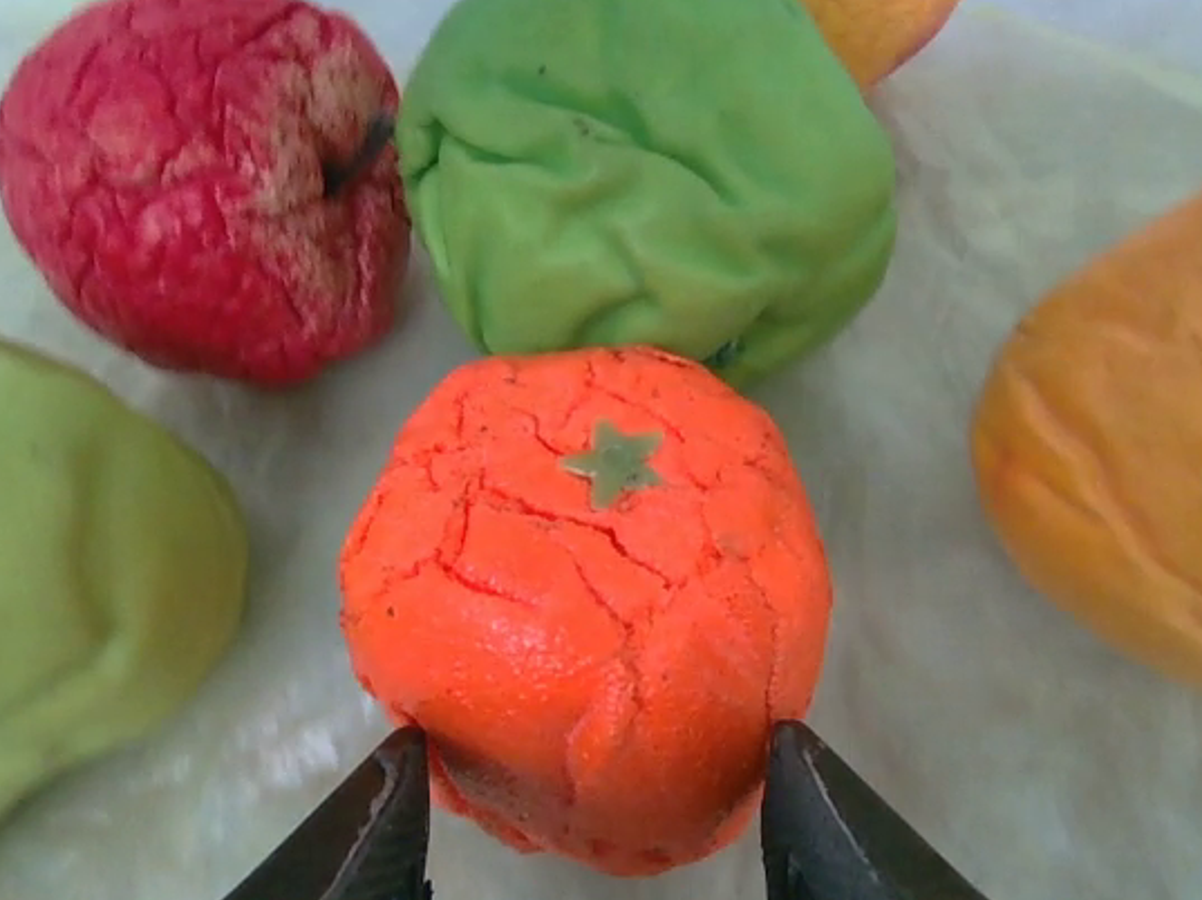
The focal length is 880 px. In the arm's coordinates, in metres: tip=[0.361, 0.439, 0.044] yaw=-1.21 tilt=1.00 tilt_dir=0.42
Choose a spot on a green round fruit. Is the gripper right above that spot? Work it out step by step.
Green round fruit: pixel (641, 137)
Where the gripper would land: (600, 771)
Error right in the picture ≈ 0.008 m
Error up in the picture ≈ 0.073 m
Picture right, in the arm's axes = (cos(yaw), sin(yaw)) = (cos(-1.21), sin(-1.21)) = (0.353, -0.936)
Picture up, in the arm's axes = (-sin(yaw), cos(yaw)) = (0.936, 0.353)
Move = error right * picture right + error up * picture up = 0.008 * (0.353, -0.936) + 0.073 * (0.936, 0.353) = (0.071, 0.018) m
Goal = tip + move = (0.361, 0.439) + (0.071, 0.018) = (0.432, 0.457) m
Length of the move = sqrt(0.071^2 + 0.018^2) = 0.073 m
Lined up (within 0.02 m)? 0.073 >= 0.02, so no
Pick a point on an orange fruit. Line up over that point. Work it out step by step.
Orange fruit: pixel (585, 585)
Where the gripper would land: (600, 771)
Error right in the picture ≈ 0.001 m
Error up in the picture ≈ 0.016 m
Picture right, in the arm's axes = (cos(yaw), sin(yaw)) = (cos(-1.21), sin(-1.21)) = (0.353, -0.936)
Picture up, in the arm's axes = (-sin(yaw), cos(yaw)) = (0.936, 0.353)
Move = error right * picture right + error up * picture up = 0.001 * (0.353, -0.936) + 0.016 * (0.936, 0.353) = (0.015, 0.005) m
Goal = tip + move = (0.361, 0.439) + (0.015, 0.005) = (0.376, 0.444) m
Length of the move = sqrt(0.015^2 + 0.005^2) = 0.016 m
Lined up to begin with (within 0.02 m)? 0.016 < 0.02, so yes
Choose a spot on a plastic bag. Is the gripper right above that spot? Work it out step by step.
Plastic bag: pixel (932, 675)
Where the gripper would land: (600, 771)
Error right in the picture ≈ 0.046 m
Error up in the picture ≈ 0.019 m
Picture right, in the arm's axes = (cos(yaw), sin(yaw)) = (cos(-1.21), sin(-1.21)) = (0.353, -0.936)
Picture up, in the arm's axes = (-sin(yaw), cos(yaw)) = (0.936, 0.353)
Move = error right * picture right + error up * picture up = 0.046 * (0.353, -0.936) + 0.019 * (0.936, 0.353) = (0.034, -0.036) m
Goal = tip + move = (0.361, 0.439) + (0.034, -0.036) = (0.395, 0.403) m
Length of the move = sqrt(0.034^2 + (-0.036)^2) = 0.050 m
Lined up (within 0.02 m)? 0.050 >= 0.02, so no
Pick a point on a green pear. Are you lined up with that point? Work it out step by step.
Green pear: pixel (14, 585)
Where the gripper would land: (600, 771)
Error right in the picture ≈ -0.065 m
Error up in the picture ≈ 0.019 m
Picture right, in the arm's axes = (cos(yaw), sin(yaw)) = (cos(-1.21), sin(-1.21)) = (0.353, -0.936)
Picture up, in the arm's axes = (-sin(yaw), cos(yaw)) = (0.936, 0.353)
Move = error right * picture right + error up * picture up = -0.065 * (0.353, -0.936) + 0.019 * (0.936, 0.353) = (-0.005, 0.068) m
Goal = tip + move = (0.361, 0.439) + (-0.005, 0.068) = (0.356, 0.507) m
Length of the move = sqrt((-0.005)^2 + 0.068^2) = 0.068 m
Lined up (within 0.02 m)? 0.068 >= 0.02, so no
